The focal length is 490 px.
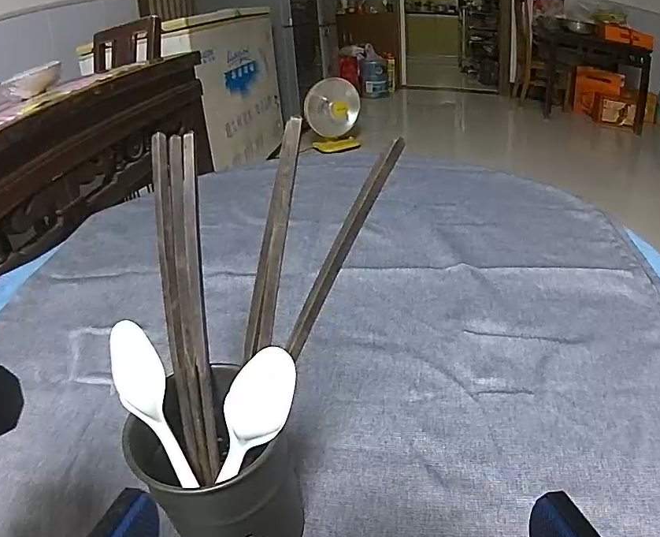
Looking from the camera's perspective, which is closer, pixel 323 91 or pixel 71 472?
pixel 71 472

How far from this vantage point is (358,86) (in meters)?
4.019

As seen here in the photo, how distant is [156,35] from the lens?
130.7 cm

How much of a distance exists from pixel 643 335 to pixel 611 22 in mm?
4218

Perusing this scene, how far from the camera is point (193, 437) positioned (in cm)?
21.4

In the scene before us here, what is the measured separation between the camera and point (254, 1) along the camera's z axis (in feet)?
8.491

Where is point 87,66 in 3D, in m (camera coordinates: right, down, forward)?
(-0.959, -0.854, 1.663)

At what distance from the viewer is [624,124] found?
3434 millimetres

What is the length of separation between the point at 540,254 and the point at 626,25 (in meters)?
4.392

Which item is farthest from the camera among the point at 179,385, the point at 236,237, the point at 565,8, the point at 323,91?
the point at 565,8

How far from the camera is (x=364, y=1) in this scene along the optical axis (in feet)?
13.364

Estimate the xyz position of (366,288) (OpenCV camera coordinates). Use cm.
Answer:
(3.5, 1.9, 46.3)

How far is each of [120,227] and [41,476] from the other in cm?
41.6

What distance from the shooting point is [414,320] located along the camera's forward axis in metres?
0.415

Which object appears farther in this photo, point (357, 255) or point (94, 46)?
point (94, 46)

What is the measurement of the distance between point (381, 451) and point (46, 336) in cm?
36.5

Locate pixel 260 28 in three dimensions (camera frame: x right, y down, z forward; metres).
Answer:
(-0.361, -1.276, 2.313)

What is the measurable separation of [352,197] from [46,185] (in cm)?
45.0

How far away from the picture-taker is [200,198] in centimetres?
70.1

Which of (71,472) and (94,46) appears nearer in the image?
(71,472)

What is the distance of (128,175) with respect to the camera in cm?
83.4

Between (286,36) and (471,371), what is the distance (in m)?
2.781

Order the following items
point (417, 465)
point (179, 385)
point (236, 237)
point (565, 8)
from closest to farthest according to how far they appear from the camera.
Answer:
point (179, 385)
point (417, 465)
point (236, 237)
point (565, 8)
